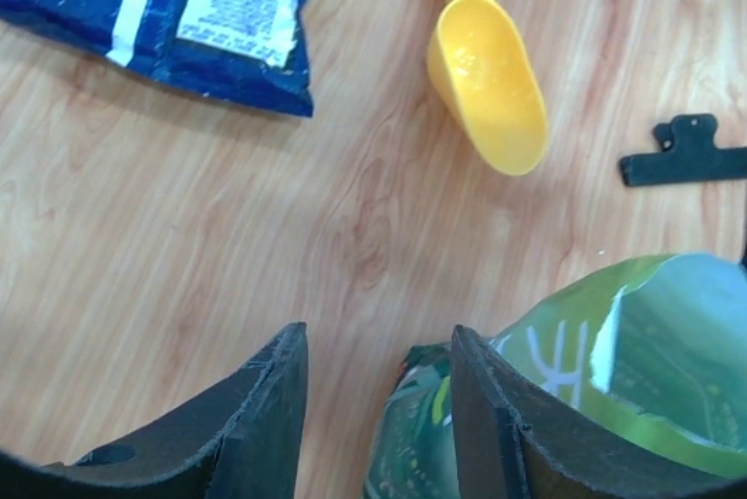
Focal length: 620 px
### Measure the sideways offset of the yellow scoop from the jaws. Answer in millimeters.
right by 61

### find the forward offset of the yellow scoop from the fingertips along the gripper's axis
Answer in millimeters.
258

